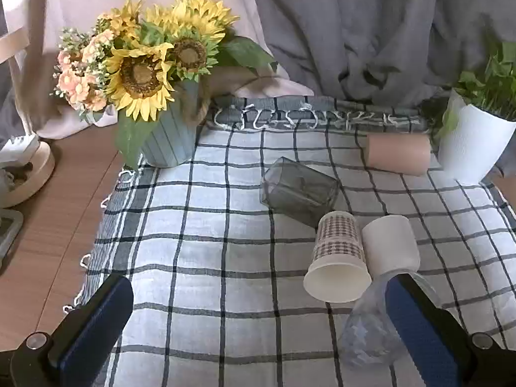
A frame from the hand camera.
If someone looks at this photo as it is, which side, right or left, should they search for the white potted plant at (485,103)? Answer: right
Would the white potted plant survive a crop that discards the left half of the image? Answer: yes
Which image half, left or right, should the arm drop a lid in so it shares a side with the white cup at (391,246)? Answer: right
Which side of the image centre has room free of the patterned paper cup at (338,277), left or right? Answer: left
